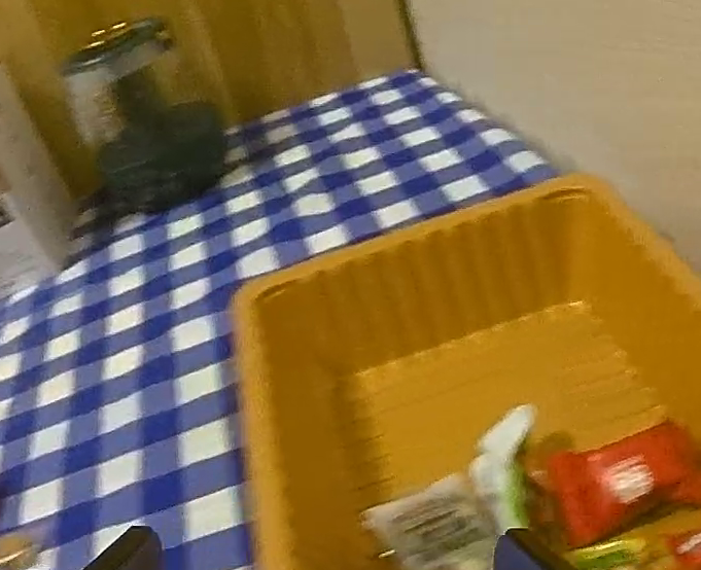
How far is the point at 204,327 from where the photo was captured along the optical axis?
52.9 cm

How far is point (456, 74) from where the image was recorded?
727mm

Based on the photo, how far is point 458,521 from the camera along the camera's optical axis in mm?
296

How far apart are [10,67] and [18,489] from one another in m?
0.453

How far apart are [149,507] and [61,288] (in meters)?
0.306

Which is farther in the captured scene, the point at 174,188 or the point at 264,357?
the point at 174,188

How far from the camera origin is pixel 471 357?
16.64 inches

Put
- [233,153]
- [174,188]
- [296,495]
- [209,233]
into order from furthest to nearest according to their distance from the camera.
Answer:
[233,153], [174,188], [209,233], [296,495]

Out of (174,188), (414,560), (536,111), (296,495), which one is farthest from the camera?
(174,188)

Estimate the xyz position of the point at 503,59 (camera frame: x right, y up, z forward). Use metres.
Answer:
(0.124, 0.184, 0.597)

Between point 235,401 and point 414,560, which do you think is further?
point 235,401

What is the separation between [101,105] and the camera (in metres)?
0.644

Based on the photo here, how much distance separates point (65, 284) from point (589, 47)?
470 mm

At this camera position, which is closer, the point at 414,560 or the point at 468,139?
the point at 414,560

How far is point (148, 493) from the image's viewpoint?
0.410 metres

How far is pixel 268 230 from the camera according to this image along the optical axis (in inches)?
24.05

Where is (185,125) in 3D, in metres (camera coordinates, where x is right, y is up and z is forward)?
(-0.148, 0.147, 0.679)

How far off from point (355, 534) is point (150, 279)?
0.339 m

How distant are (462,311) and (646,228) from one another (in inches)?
4.60

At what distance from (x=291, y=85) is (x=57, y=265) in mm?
310

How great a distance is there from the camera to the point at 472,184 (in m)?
0.581

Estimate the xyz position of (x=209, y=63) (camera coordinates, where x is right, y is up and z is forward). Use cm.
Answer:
(-14.3, 23.0, 76.1)

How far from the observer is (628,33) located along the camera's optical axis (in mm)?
398
